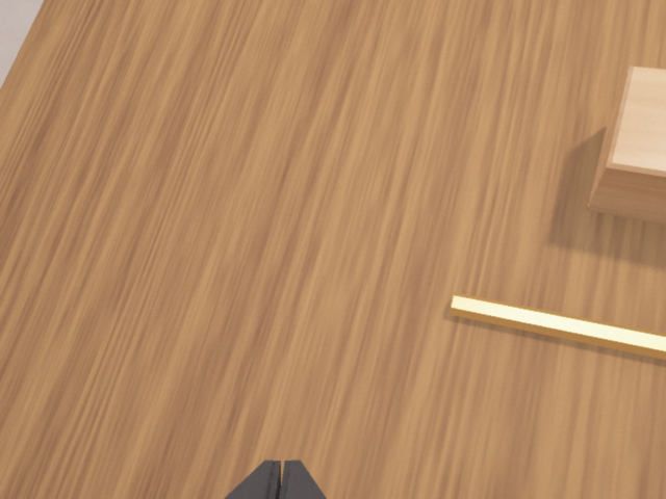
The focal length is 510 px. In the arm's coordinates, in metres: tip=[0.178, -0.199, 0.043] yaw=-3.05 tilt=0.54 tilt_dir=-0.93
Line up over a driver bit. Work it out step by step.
Driver bit: pixel (561, 325)
Going straight down, the gripper lands at: (323, 463)
Gap right in the image: about 0.074 m
Gap up in the image: about 0.037 m
Image right, in the arm's axes = (cos(yaw), sin(yaw)) = (cos(-3.05), sin(-3.05)) = (-0.996, -0.091)
Image up, in the arm's axes = (-sin(yaw), cos(yaw)) = (0.091, -0.996)
Move = gap right * image right + gap up * image up = 0.074 * (-0.996, -0.091) + 0.037 * (0.091, -0.996) = (-0.070, -0.044) m
New position = tip + move = (0.178, -0.199) + (-0.070, -0.044) = (0.108, -0.243) m
Length of the move = sqrt((-0.070)^2 + (-0.044)^2) = 0.083 m
Already lined up (within 0.02 m)? 0.083 >= 0.02, so no
